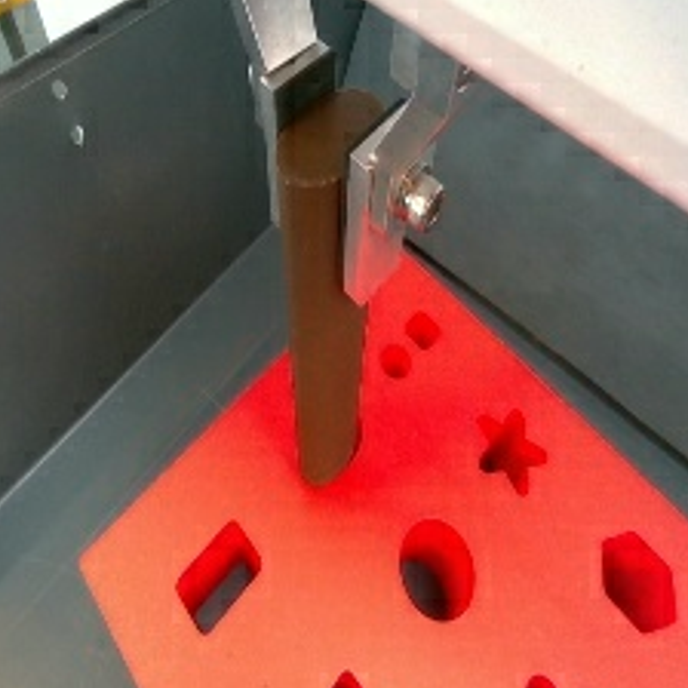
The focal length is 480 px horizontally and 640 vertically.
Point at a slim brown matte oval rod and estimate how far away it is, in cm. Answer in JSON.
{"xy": [327, 327], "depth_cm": 15.1}
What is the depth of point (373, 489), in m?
0.241
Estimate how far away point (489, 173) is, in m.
0.352
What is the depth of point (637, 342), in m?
0.311
